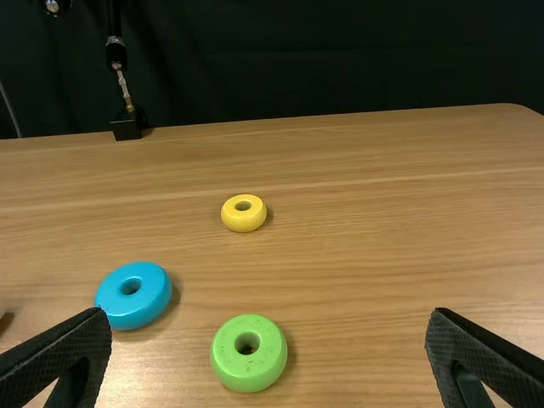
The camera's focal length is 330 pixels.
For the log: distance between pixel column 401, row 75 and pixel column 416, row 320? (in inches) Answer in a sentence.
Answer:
The distance of pixel column 401, row 75 from pixel column 416, row 320 is about 21.2 inches.
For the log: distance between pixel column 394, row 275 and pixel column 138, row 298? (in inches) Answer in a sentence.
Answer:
The distance of pixel column 394, row 275 from pixel column 138, row 298 is about 8.6 inches.
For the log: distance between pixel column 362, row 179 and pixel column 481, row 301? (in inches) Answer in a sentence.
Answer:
The distance of pixel column 362, row 179 from pixel column 481, row 301 is about 7.8 inches.
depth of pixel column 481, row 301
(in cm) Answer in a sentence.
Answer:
From the lens, pixel column 481, row 301 is about 26.4 centimeters away.
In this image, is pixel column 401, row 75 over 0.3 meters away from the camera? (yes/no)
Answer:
yes
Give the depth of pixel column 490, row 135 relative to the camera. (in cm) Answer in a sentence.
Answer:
Relative to the camera, pixel column 490, row 135 sits at a depth of 49.6 centimeters.
